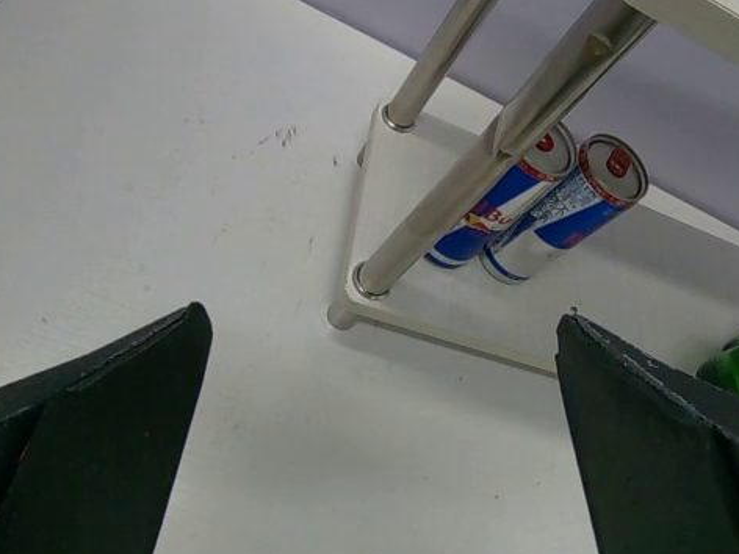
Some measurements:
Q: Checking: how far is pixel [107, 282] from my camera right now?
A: 17.0 inches
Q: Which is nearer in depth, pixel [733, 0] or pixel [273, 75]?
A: pixel [733, 0]
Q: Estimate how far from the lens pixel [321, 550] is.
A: 16.2 inches
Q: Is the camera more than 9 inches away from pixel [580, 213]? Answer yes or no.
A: yes
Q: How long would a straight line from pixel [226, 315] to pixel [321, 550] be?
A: 6.8 inches
